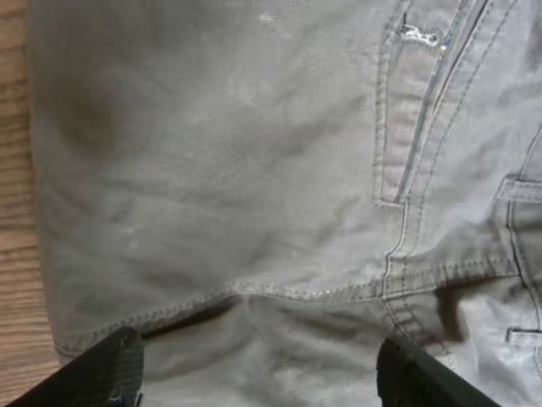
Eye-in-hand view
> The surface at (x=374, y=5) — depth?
The depth is 0.152 m.
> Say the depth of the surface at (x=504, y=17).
0.165 m or so.
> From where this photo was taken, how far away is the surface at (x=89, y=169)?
It's 0.147 m away.
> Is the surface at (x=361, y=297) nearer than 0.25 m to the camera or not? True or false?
True
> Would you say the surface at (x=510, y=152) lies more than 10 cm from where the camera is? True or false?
True
